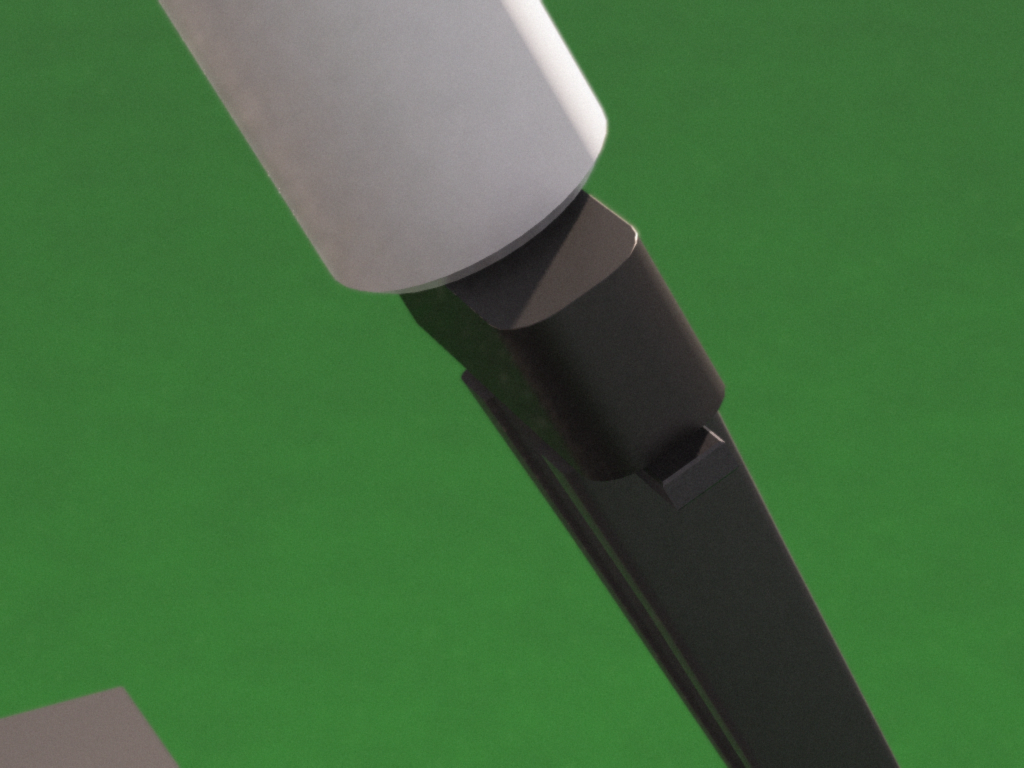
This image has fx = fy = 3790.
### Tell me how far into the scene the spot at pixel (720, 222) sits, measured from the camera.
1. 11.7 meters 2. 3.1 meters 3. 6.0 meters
2

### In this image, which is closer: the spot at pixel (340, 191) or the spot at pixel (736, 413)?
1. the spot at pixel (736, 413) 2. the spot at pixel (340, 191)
2

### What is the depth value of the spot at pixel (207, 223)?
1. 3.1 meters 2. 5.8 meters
1

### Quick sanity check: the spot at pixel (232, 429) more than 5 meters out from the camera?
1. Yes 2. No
2

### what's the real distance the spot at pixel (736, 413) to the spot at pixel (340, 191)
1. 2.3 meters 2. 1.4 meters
1

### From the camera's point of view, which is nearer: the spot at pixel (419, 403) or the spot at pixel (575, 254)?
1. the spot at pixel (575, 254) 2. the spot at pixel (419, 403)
1

